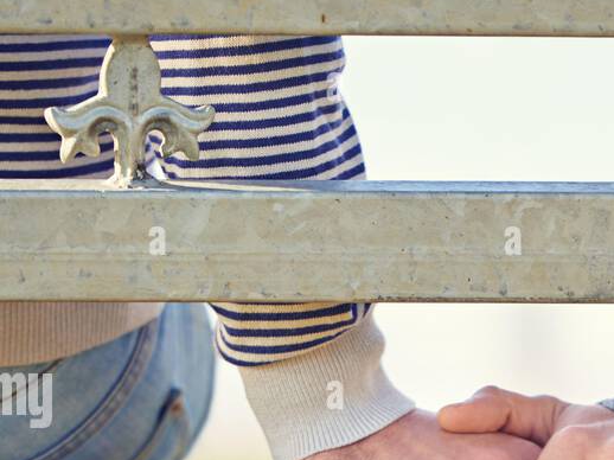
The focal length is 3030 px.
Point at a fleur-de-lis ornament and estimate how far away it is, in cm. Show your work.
Position in the image: (129, 114)
Edge pixels: (55, 129), (211, 108)
Apparent size = sqrt((211 - 55)^2 + (129 - 108)^2) = 157 px
Real size ≈ 7.3 cm
Distance = focal length * real size / apparent size = 3030 * 7.3 / 157 = 140.9 cm
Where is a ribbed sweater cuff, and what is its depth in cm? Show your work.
Position in the image: (325, 395)
Edge pixels: (257, 420), (384, 372)
Apparent size = sqrt((384 - 257)^2 + (420 - 372)^2) = 136 px
Real size ≈ 7.0 cm
Distance = focal length * real size / apparent size = 3030 * 7.0 / 136 = 156.0 cm
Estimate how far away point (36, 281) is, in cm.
141.2
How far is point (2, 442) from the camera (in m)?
1.672
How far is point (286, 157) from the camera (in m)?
1.507
